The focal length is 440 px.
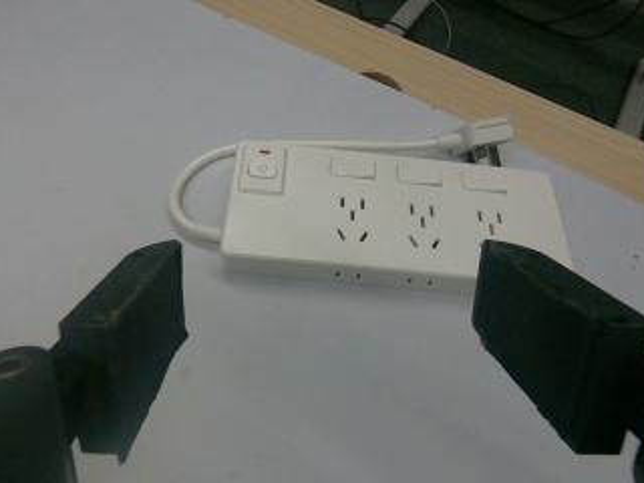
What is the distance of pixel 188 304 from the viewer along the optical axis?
0.254 m

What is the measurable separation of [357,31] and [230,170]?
224mm

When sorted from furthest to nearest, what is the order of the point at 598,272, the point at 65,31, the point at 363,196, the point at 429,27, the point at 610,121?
the point at 429,27, the point at 610,121, the point at 65,31, the point at 598,272, the point at 363,196

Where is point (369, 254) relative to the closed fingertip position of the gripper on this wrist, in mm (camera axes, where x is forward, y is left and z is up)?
(147, -27, 1)

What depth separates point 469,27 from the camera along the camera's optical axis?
4.642 feet

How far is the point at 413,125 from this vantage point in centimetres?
34.7

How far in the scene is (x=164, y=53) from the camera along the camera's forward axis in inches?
13.83

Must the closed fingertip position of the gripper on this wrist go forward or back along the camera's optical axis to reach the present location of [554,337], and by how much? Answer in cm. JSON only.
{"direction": "back", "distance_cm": 3.4}

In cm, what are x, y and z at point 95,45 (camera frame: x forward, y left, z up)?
(34.6, 18.7, 16.3)

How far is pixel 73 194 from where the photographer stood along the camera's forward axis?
27.7cm

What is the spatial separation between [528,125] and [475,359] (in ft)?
0.770

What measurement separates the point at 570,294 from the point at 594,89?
1543 mm

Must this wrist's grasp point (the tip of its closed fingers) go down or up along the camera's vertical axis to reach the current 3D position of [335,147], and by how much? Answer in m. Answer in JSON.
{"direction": "up", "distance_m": 0.074}

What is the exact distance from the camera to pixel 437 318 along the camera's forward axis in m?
0.272

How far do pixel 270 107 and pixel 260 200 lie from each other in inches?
4.18

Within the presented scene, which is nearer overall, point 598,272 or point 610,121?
point 598,272

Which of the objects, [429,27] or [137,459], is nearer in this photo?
[137,459]

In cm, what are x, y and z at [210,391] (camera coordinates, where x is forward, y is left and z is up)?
(23.2, 6.1, -8.1)

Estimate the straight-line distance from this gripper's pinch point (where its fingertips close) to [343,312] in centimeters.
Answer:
15.7

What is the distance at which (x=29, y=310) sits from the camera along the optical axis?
0.238 meters

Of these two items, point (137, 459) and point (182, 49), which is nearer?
point (137, 459)

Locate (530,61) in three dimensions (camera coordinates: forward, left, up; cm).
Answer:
(136.6, -62.6, 54.5)

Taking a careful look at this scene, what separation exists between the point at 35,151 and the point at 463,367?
0.314 metres

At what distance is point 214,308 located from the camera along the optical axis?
0.835 feet

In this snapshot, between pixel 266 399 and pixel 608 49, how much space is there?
1678 mm

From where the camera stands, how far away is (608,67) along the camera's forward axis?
1.401 meters

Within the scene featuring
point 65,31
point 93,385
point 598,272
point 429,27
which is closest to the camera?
point 93,385
